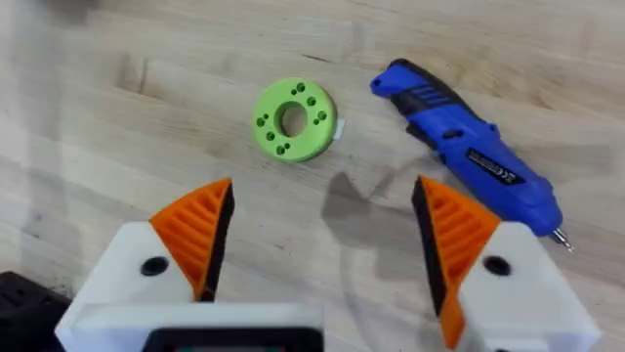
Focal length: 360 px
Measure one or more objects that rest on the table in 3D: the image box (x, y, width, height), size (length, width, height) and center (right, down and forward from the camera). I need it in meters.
1. green plastic ring: [252, 77, 84, 84]; [0.089, 0.086, 0.021]; [-0.018, -0.059, 0.384] m

